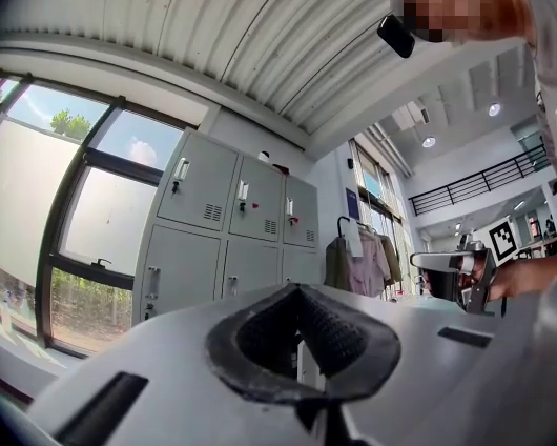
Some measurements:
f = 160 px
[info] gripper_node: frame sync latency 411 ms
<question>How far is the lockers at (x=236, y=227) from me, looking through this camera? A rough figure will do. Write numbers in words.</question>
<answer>seventy centimetres</answer>
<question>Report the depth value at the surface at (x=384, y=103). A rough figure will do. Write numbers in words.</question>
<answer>one hundred eight centimetres</answer>
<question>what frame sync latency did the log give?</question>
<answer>the log gave a frame sync latency of 411 ms.</answer>
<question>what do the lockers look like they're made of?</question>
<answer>painted metal</answer>
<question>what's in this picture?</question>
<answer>a wide-angle view from a gripper over a pale surface, with grey lockers, tall windows and clothes on a rack behind, and a hand holding another device on the right.</answer>
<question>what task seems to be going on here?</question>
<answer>someone seems to be working with hand-held grippers at a table, but the exact task isn't clear.</answer>
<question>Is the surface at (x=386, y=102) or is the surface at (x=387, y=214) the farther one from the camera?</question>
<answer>the surface at (x=387, y=214)</answer>
